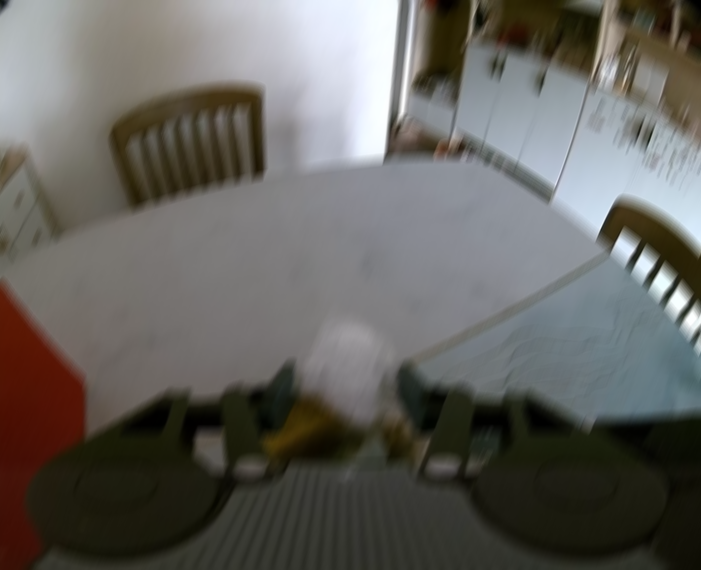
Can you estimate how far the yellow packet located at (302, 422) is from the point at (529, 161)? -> About 87.3 in.
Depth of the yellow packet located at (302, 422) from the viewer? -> About 5.3 in.
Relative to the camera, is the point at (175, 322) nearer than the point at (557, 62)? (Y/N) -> Y.
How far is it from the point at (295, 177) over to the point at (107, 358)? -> About 11.6 in.
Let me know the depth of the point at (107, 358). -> About 7.8 in.
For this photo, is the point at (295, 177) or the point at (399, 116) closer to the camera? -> The point at (295, 177).
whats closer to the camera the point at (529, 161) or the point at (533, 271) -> The point at (533, 271).
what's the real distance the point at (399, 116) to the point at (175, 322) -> About 117.4 in.
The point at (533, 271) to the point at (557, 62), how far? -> About 84.2 in.
